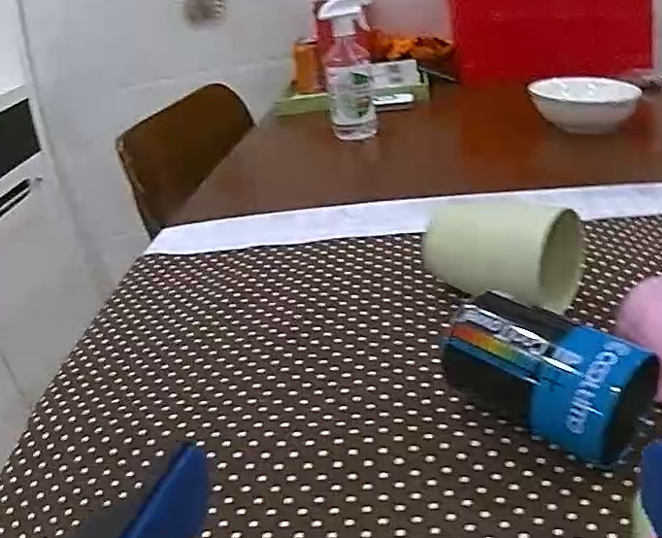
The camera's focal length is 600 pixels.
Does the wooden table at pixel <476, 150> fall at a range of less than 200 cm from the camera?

Yes

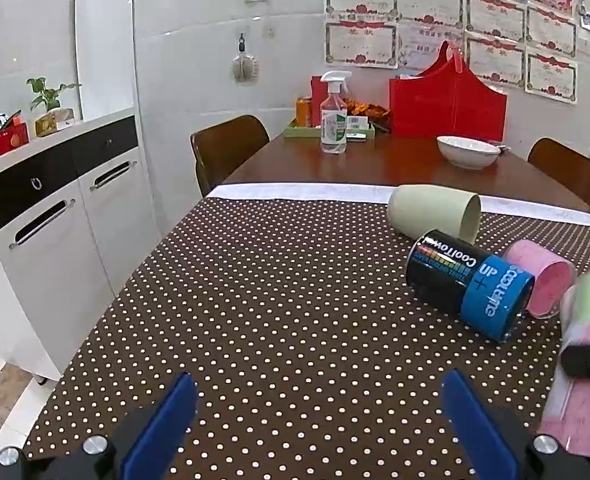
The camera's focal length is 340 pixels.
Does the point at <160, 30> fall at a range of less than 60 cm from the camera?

No

